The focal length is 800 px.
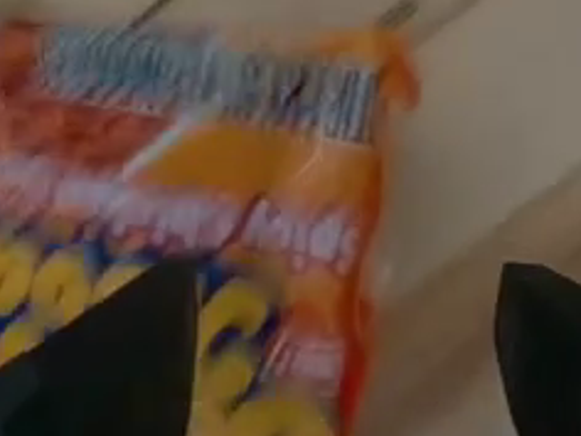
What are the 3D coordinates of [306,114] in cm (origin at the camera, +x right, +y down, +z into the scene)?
(0.3, -1.8, 13.9)

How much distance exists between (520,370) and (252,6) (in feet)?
0.356

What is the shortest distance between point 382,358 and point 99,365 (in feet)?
0.354

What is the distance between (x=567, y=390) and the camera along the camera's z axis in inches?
3.42

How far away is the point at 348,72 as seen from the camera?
0.453 ft

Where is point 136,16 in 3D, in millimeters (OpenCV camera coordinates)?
(-36, -47, 181)

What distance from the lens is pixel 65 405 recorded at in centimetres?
6.7

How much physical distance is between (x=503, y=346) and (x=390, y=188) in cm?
7.1

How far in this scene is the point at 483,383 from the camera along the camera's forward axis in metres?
0.170

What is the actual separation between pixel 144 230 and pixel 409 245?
0.059m

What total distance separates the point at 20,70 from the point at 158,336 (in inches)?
3.32

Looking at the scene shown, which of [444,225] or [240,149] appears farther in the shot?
[444,225]

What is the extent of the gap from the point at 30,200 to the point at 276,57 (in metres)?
0.053

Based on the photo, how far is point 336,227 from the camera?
138mm

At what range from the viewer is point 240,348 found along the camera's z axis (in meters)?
0.142

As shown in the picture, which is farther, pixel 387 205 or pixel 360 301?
pixel 387 205

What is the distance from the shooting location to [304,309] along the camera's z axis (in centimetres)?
14.0

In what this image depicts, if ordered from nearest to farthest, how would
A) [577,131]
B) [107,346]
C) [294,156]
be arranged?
[107,346]
[294,156]
[577,131]

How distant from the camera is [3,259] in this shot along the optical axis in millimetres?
149

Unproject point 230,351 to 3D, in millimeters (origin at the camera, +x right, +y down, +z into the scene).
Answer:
(-11, 23, 142)

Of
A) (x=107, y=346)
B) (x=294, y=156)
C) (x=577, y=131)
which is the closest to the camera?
(x=107, y=346)

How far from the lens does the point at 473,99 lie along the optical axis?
0.553ft

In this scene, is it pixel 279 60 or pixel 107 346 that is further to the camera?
pixel 279 60
